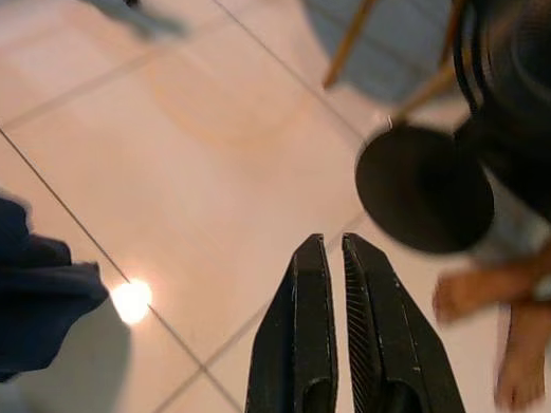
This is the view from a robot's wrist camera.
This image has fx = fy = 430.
Where along the depth axis is the spot at (492, 368), counting from the camera?
A) 0.23 m
B) 0.43 m
C) 0.80 m
D) 0.12 m
Answer:
C) 0.80 m
How far is the spot at (305, 87) from where the picture was taken?
A) 0.94 m
B) 0.67 m
Answer:
A) 0.94 m
The spot at (488, 31) is how far from the camera?
A) 0.59 m
B) 0.42 m
Answer:
A) 0.59 m
How far is the spot at (400, 348) from the spot at (492, 368)?
A) 0.31 m
B) 0.87 m
C) 0.18 m
D) 0.52 m
Answer:
B) 0.87 m
From the camera, how far is the spot at (10, 282)?
A) 0.37 m
B) 0.18 m
Answer:
A) 0.37 m
So how far away from us is the spot at (19, 213) in this picture?
A) 0.63 m
B) 0.36 m
C) 1.12 m
Answer:
B) 0.36 m
